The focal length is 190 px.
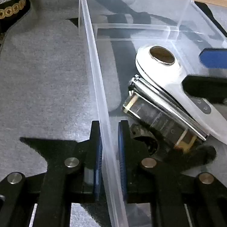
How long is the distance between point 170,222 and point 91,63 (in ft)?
0.357

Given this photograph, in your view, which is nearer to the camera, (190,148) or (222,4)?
(190,148)

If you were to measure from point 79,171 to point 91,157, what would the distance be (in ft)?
0.033

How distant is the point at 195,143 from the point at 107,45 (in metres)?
0.168

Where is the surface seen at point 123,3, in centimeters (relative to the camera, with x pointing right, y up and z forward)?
(1.4, 13.9, 20.7)

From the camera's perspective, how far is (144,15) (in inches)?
8.95

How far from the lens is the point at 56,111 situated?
184 mm

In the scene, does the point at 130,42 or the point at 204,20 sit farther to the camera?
the point at 130,42

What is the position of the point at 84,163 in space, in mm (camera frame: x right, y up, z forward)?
(-13, -23, 84)

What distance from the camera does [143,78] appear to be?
0.195 metres

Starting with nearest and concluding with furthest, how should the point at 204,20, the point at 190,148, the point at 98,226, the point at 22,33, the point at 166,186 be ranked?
1. the point at 166,186
2. the point at 98,226
3. the point at 190,148
4. the point at 204,20
5. the point at 22,33

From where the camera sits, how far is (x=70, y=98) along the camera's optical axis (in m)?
0.195

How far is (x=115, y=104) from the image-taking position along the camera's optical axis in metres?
0.198

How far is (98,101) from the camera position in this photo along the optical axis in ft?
0.371

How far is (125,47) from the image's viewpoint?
0.246 metres

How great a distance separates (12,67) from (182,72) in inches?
7.98

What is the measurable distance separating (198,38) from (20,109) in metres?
0.238

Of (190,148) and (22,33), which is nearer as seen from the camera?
(190,148)

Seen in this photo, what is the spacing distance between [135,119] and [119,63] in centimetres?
8.5

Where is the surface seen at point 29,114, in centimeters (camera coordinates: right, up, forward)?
(-8.5, -0.4, 17.8)

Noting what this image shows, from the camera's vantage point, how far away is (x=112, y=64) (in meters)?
0.226

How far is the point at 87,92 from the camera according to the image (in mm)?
201

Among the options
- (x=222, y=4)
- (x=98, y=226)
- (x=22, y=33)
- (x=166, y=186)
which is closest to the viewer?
(x=166, y=186)
